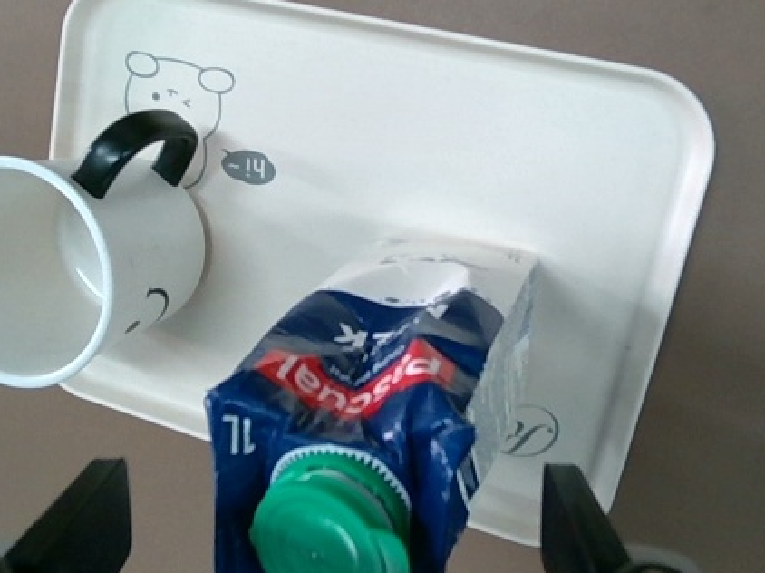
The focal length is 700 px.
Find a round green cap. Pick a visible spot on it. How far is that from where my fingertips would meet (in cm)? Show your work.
Where the fingertips would meet: at (342, 481), depth ~ 16.4 cm
Round green cap: at (330, 530), depth ~ 13.2 cm
Ahead = object depth - fingertip depth = 13.2 - 16.4 = -3.2 cm
Right of the fingertips ~ 0.0 cm
Down from the fingertips ~ -0.2 cm
Straight-line distance = sqrt(ahead**2 + right**2 + down**2) = sqrt((-3.2)**2 + 0.0**2 + (-0.2)**2) = 3.2 cm
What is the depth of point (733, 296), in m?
0.300
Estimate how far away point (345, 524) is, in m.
0.131
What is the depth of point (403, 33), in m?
0.314
